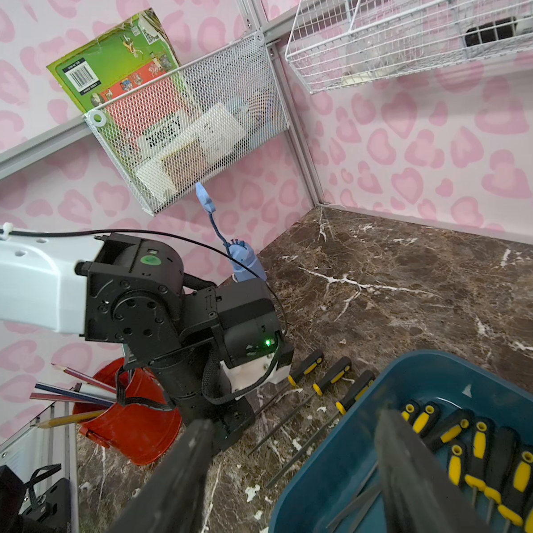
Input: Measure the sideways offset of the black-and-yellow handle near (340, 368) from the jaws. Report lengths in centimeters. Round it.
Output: 7 cm to the right or so.
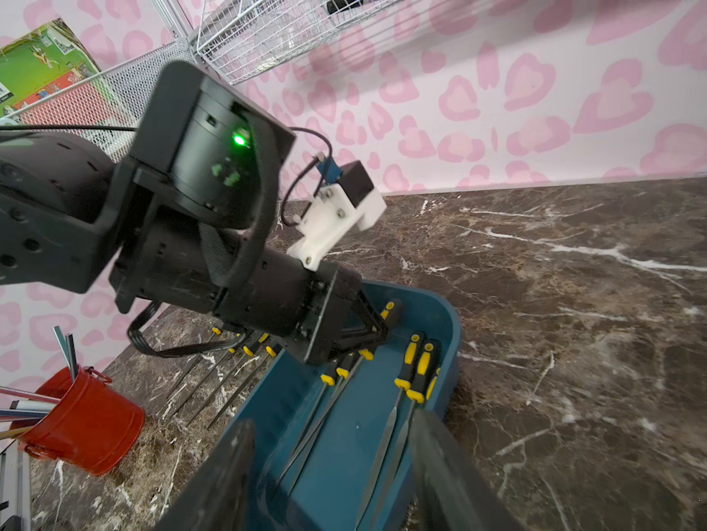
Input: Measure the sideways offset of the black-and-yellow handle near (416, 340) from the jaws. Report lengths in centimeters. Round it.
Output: 9 cm to the right or so.
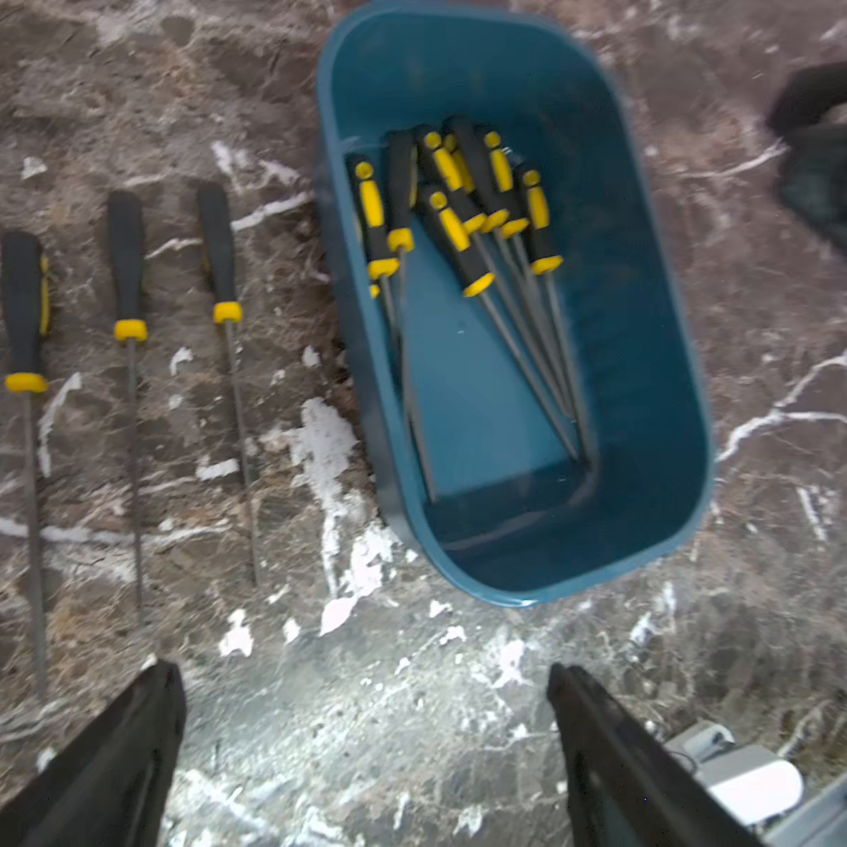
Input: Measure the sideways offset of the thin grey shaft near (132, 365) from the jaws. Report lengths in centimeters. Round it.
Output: 10 cm to the left or so.
